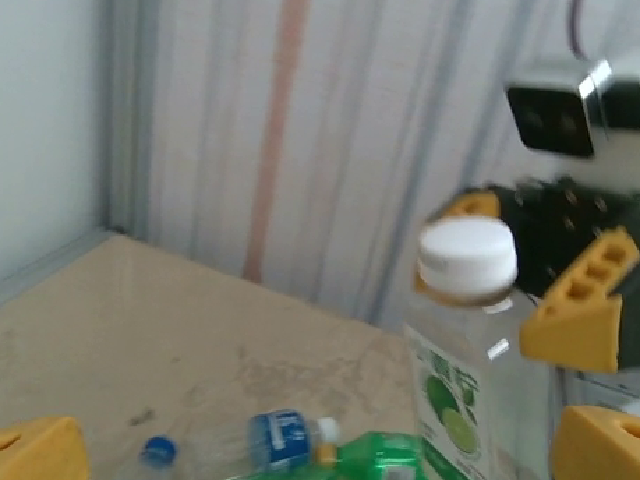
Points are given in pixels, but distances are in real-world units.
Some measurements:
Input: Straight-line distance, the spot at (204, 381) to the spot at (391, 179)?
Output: roughly 39.1cm
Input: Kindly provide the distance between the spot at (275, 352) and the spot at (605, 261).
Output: 56.3cm
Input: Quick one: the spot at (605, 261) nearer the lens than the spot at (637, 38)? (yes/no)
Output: Yes
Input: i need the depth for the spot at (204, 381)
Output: The depth is 66.9cm.
